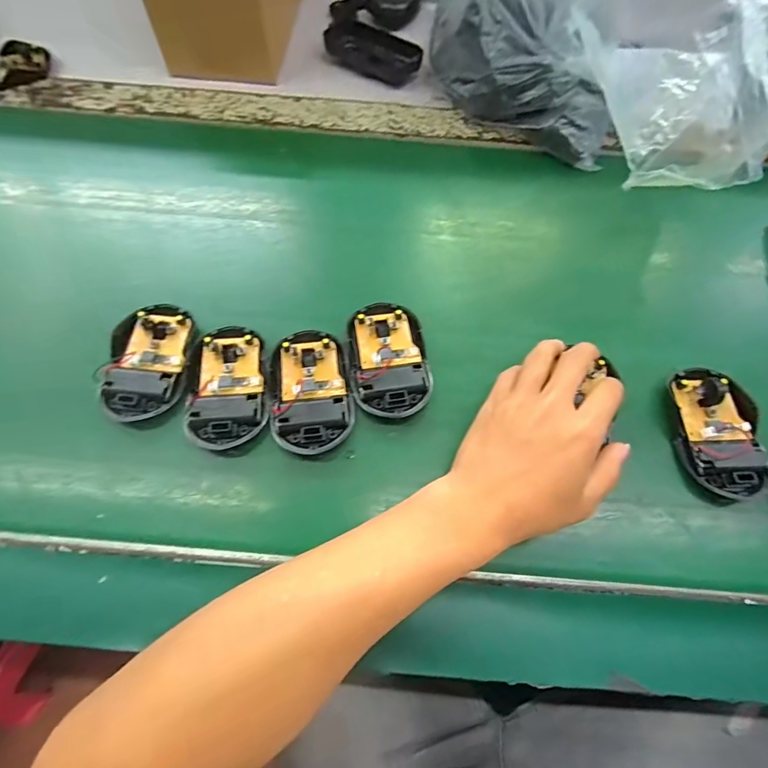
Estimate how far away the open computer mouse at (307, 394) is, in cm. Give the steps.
Endpoints: (312, 330), (312, 457)
Real size ≈ 9.2 cm
Apparent size = 457 − 330 = 127 px
Focal length ≈ 440 px
Depth = focal length × real size / apparent size = 440 × 9.2 / 127 = 31.9 cm
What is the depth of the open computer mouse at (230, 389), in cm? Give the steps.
Endpoints: (226, 327), (226, 451)
Real size ≈ 9.1 cm
Apparent size = 451 − 327 = 124 px
Depth = focal length × real size / apparent size = 440 × 9.1 / 124 = 32.3 cm
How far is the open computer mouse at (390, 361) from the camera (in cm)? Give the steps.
Endpoints: (390, 303), (390, 420)
Real size ≈ 8.9 cm
Apparent size = 420 − 303 = 117 px
Depth = focal length × real size / apparent size = 440 × 8.9 / 117 = 33.5 cm
